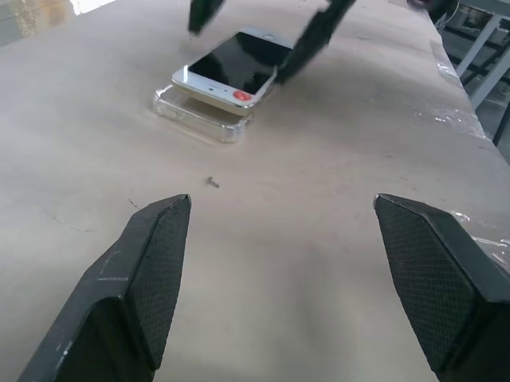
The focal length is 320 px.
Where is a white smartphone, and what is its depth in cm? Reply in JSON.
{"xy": [231, 79], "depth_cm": 19.9}
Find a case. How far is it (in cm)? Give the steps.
Location: (192, 114)
Edge pixels: (153, 98), (244, 131)
Span in the image = sqrt((244 - 153)**2 + (131 - 98)**2) = 97 px
Actual span ~ 5.5 cm
Distance = focal length * actual span / span in the image = 320 * 5.5 / 97 = 18.1 cm
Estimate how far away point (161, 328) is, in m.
0.074
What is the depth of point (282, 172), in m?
0.164
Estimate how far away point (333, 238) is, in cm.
13.7
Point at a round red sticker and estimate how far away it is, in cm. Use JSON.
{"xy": [241, 95], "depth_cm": 18.8}
